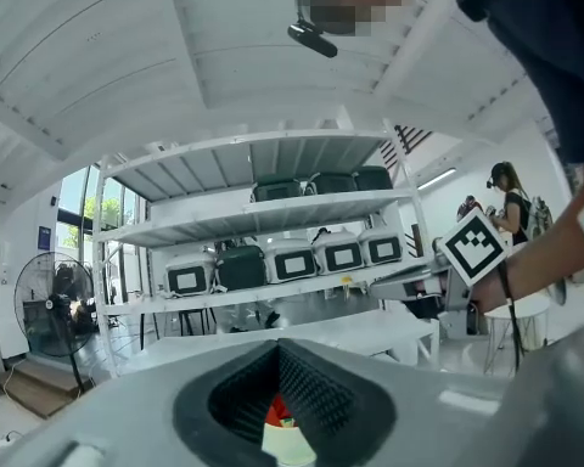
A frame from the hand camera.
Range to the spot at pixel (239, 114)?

62.1in.

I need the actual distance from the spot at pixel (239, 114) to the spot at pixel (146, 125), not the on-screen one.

37.9in.

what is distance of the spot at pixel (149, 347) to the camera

37.0in.

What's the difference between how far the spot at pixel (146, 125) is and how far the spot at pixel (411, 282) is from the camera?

46.9in.

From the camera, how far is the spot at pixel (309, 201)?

35.8in.

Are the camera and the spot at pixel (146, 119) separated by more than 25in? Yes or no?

Yes.

